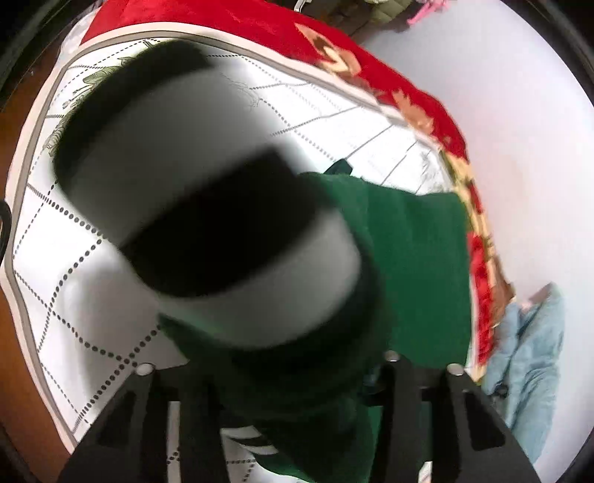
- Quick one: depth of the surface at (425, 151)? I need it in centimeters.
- The distance from the camera to the surface at (425, 151) is 41.3 cm.
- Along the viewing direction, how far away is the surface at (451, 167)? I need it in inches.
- The surface at (451, 167) has a depth from the camera of 21.8 in.
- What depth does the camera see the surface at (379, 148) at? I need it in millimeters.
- From where the picture was taken, the surface at (379, 148) is about 277 mm away.
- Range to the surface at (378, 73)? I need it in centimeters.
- From the lens, the surface at (378, 73) is about 39.0 cm away.
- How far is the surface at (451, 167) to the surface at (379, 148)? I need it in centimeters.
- Measured point to point, the surface at (451, 167) and the surface at (379, 148) are 46.1 cm apart.
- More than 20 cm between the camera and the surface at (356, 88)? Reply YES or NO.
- YES
